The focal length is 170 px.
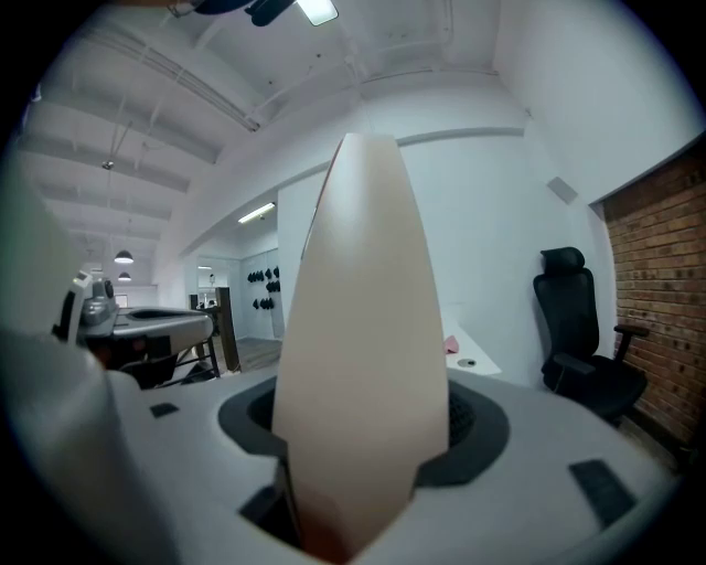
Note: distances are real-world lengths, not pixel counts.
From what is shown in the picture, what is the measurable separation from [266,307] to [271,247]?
1.616 m

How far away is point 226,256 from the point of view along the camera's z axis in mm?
4211

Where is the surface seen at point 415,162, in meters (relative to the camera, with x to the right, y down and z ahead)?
(0.431, -0.886, 1.061)

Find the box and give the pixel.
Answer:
[359,330]

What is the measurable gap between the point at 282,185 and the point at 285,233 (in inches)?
20.88

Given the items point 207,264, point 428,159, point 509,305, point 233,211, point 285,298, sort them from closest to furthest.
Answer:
point 509,305 → point 428,159 → point 285,298 → point 233,211 → point 207,264

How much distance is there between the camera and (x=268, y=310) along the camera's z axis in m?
4.187

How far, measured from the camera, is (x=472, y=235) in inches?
36.59

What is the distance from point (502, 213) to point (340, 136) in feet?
4.806

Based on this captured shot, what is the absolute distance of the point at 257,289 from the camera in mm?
4331

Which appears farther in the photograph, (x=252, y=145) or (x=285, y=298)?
(x=252, y=145)

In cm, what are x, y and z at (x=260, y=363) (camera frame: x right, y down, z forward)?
(-178.4, 152.7, 264.1)

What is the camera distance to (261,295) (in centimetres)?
426.7

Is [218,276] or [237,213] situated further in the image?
[218,276]

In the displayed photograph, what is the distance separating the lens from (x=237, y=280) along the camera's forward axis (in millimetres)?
4539

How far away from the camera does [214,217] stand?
190.0cm

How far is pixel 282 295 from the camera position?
141.4 cm

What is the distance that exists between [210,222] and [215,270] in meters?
3.139
